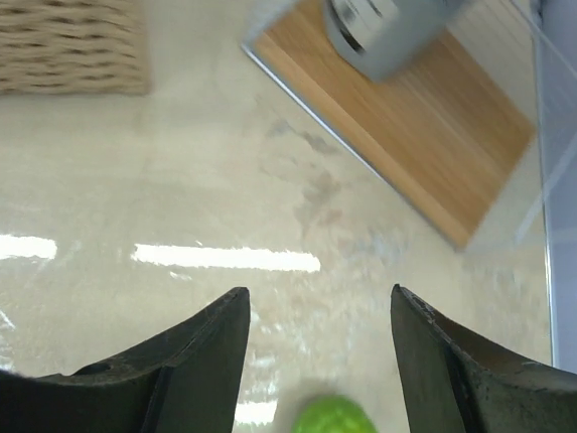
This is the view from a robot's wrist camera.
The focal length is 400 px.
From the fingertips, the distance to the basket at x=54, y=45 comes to 0.25 m.
